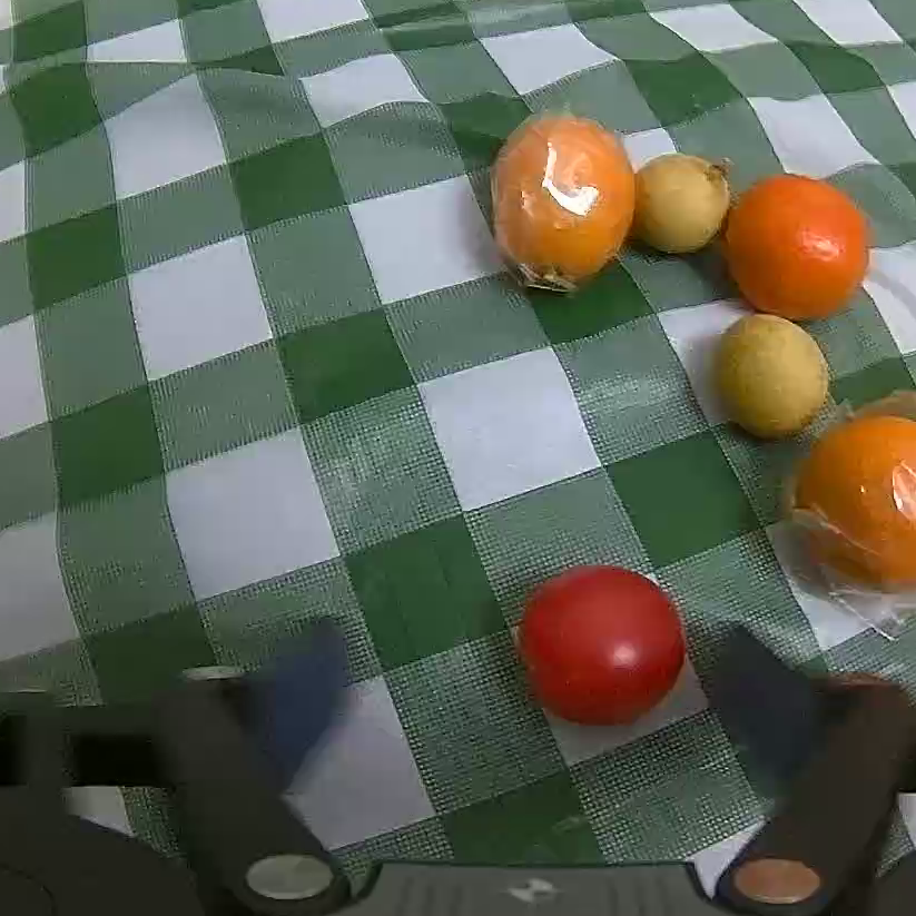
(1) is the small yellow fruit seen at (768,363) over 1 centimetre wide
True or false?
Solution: true
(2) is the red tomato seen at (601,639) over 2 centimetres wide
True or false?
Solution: true
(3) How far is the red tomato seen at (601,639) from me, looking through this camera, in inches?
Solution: approximately 5.7 inches
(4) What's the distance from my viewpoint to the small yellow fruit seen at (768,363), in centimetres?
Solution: approximately 17.9 centimetres
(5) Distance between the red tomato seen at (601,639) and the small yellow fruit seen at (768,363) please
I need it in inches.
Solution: approximately 2.9 inches
